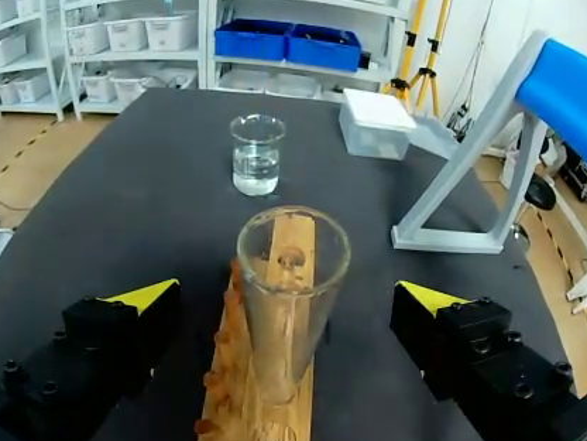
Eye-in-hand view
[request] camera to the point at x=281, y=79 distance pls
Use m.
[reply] Roughly 1.877m from the viewpoint.
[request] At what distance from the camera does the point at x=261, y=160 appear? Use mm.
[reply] I'd estimate 336mm.
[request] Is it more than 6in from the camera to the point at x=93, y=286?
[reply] yes
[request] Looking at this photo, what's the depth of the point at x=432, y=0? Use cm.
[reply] The camera is 153.4cm from the point at x=432, y=0.
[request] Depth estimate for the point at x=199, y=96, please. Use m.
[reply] Looks like 0.570m.
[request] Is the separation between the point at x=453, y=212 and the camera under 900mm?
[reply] yes
